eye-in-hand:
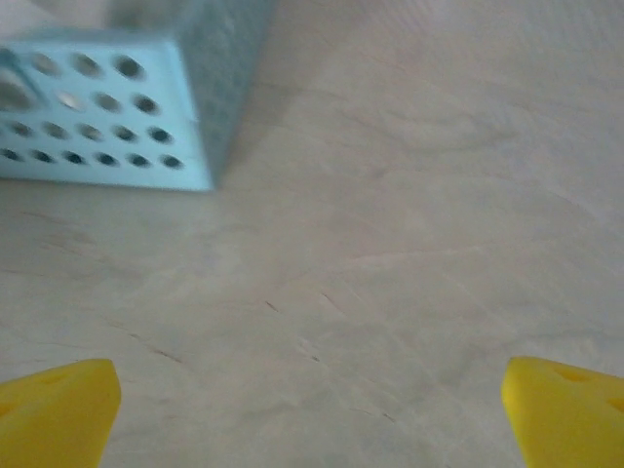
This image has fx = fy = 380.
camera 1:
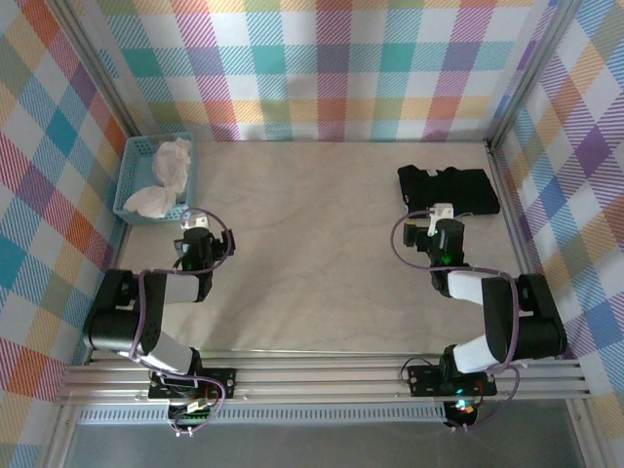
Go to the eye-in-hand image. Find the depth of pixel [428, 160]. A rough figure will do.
200 millimetres.
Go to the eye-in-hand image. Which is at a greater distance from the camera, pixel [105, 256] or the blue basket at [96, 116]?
Pixel [105, 256].
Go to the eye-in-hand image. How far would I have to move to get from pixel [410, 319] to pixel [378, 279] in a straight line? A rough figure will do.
21 millimetres.
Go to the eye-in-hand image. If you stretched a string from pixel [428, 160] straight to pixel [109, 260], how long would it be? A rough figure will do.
162 millimetres.
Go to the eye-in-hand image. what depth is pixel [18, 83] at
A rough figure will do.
130 millimetres.
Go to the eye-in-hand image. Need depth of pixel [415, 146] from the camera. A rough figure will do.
206 millimetres.
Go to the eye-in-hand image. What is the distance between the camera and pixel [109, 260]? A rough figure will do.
166 millimetres.
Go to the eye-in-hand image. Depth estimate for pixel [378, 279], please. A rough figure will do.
161 millimetres.
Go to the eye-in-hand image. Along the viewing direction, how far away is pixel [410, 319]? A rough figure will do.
152 millimetres.
